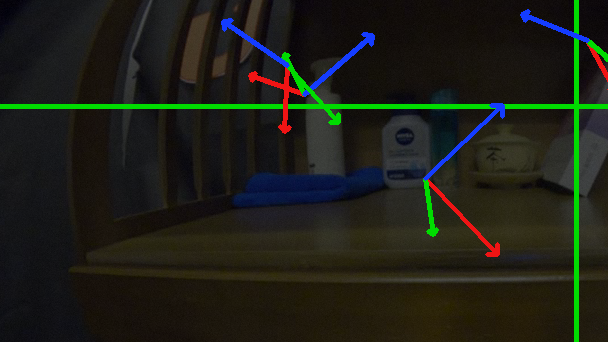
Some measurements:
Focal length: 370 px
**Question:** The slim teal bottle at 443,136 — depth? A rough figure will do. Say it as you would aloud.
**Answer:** Forty-three centimetres

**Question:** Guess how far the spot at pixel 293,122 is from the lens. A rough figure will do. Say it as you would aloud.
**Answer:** Fifty-six centimetres

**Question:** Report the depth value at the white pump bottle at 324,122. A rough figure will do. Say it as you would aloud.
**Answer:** Forty-six centimetres

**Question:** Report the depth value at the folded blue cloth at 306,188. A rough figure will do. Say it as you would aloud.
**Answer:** Thirty-eight centimetres

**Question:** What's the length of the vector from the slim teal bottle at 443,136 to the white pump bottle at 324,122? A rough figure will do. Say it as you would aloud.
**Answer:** Fifteen centimetres

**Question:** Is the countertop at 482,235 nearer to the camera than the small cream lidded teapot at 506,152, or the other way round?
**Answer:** The countertop

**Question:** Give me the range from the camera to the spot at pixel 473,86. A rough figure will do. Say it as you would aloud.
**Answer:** Forty-four centimetres

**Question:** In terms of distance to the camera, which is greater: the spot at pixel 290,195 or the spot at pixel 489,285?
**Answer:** The spot at pixel 290,195

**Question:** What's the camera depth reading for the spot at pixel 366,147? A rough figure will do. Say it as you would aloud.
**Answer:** Fifty-one centimetres

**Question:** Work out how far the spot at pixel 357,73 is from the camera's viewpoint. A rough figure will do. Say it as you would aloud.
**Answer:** Fifty-two centimetres

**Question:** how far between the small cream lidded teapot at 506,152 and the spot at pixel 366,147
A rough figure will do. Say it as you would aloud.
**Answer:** Twenty centimetres

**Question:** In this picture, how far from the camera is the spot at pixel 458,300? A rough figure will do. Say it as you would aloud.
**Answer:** Twelve centimetres

